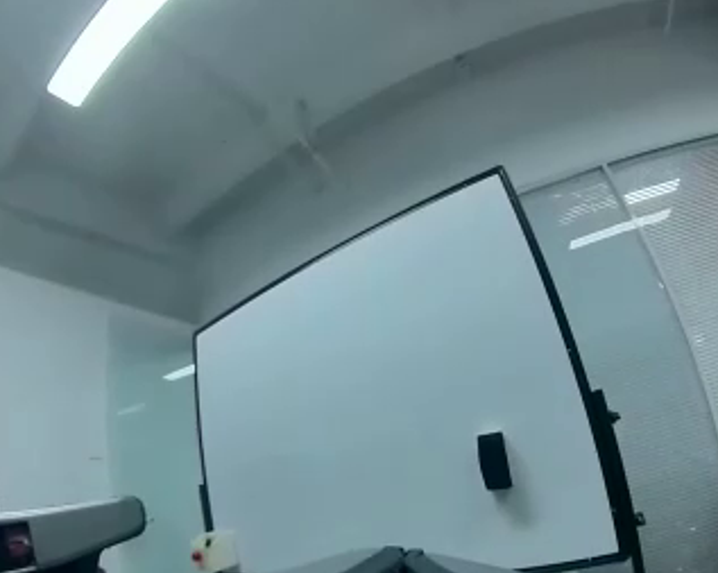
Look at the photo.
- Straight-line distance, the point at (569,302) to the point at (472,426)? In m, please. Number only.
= 1.23
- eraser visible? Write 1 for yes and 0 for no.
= 1
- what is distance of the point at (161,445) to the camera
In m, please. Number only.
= 1.95
